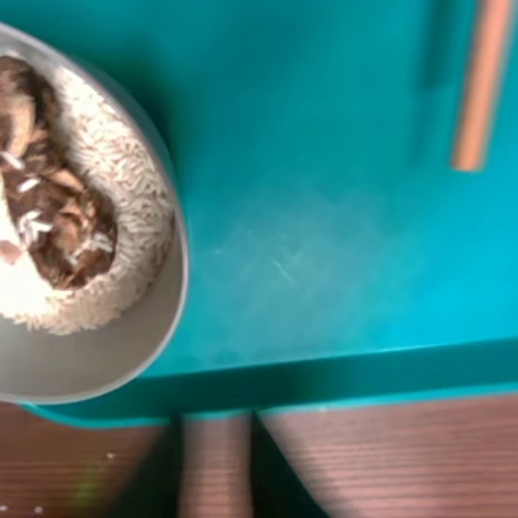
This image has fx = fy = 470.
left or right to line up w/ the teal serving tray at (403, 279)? right
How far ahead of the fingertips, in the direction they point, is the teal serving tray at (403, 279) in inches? 3.3
